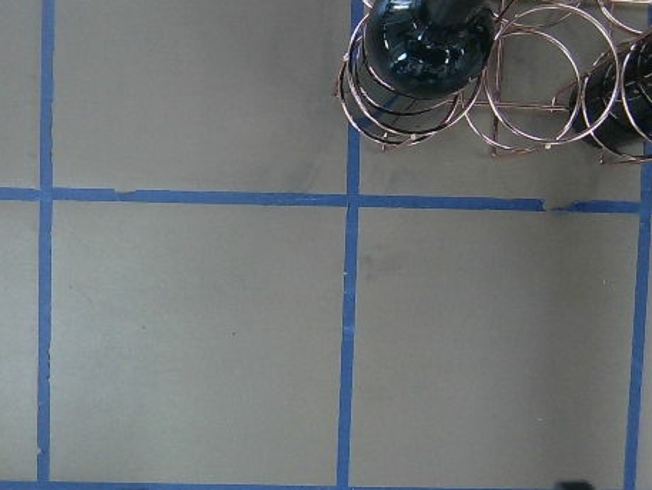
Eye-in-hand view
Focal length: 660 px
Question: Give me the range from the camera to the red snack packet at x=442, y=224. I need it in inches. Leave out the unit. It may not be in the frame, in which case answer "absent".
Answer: absent

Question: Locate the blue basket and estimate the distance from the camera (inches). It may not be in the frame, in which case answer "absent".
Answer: absent

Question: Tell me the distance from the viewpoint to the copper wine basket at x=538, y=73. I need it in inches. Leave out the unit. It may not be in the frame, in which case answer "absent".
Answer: 21.1

